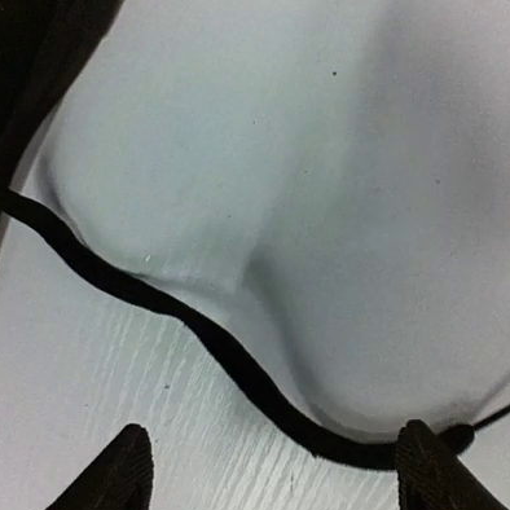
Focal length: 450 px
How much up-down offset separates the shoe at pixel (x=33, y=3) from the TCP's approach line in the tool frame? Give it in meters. Around 0.098 metres up, I think.
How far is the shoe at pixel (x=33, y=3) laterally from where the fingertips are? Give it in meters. 0.084 metres to the left.
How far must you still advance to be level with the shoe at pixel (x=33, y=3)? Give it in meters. 0.082 metres more.
